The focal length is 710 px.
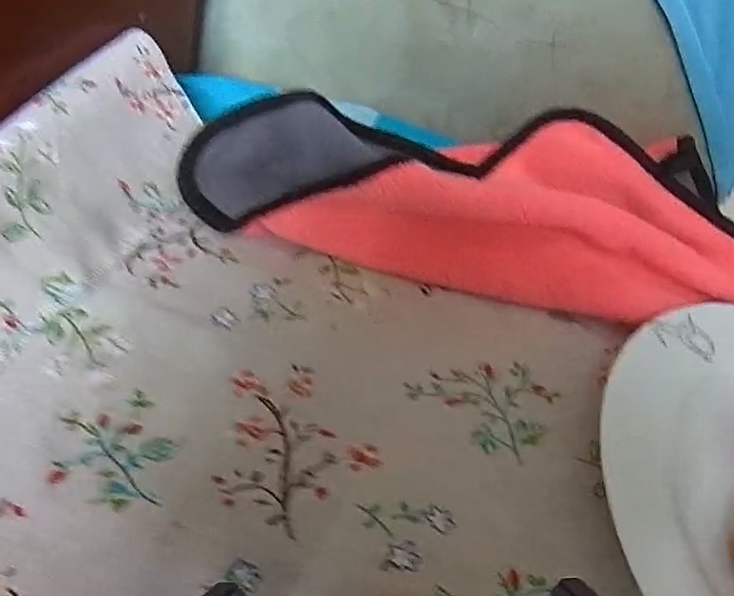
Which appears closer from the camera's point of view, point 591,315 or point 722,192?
point 591,315

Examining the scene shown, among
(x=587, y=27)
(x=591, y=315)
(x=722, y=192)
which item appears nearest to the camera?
(x=591, y=315)

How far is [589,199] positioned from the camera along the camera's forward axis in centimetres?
28.4

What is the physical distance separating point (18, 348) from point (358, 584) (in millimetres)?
139

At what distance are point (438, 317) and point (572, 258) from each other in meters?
0.062

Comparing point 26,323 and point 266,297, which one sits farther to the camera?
point 266,297

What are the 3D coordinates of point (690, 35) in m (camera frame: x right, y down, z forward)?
(0.150, -0.131, 0.301)

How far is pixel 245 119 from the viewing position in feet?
0.966

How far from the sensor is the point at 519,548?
0.202 metres

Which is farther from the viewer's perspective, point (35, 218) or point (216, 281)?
point (216, 281)

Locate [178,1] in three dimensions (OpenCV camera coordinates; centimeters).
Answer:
(-9.9, -16.0, 34.7)

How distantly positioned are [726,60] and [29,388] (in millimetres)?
328

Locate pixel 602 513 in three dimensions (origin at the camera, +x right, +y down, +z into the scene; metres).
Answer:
(0.078, 0.070, 0.219)

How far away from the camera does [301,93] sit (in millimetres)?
291

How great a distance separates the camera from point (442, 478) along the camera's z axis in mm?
216

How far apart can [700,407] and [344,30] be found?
0.864ft

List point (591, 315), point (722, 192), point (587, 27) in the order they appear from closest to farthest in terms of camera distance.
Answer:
point (591, 315) < point (587, 27) < point (722, 192)

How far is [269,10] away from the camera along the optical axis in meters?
0.379

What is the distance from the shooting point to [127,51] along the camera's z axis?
295mm

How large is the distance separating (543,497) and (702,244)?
0.151 metres

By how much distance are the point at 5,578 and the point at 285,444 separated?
9.3cm

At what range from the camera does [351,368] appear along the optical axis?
9.48 inches

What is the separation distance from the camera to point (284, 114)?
0.955ft
